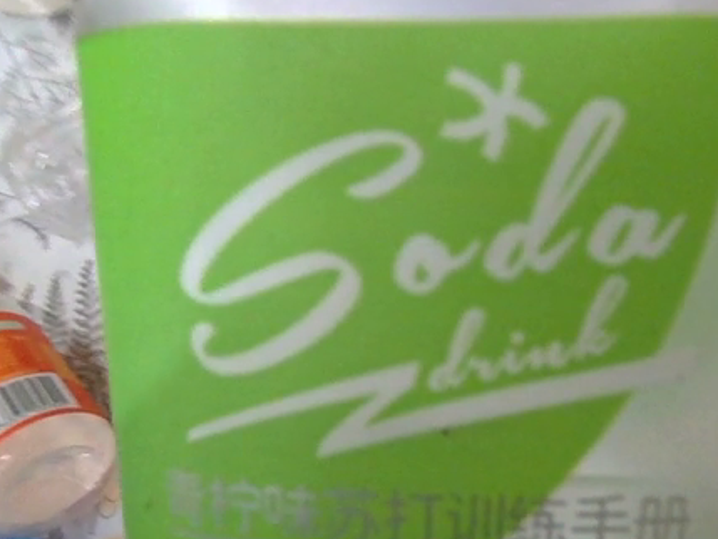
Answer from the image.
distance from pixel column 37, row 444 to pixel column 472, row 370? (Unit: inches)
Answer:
10.4
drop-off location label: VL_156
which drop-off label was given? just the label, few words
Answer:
VL_156
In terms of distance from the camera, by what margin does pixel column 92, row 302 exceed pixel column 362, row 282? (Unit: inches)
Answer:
12.3
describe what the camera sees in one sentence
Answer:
A close-up of a green and white package with white script lettering and Chinese text fills most of the view, with an orange and white container lying on a patterned surface at the left.
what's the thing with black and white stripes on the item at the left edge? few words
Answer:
a barcode
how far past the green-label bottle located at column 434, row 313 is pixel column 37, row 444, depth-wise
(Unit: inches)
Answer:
8.8
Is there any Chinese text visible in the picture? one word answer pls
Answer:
Yes
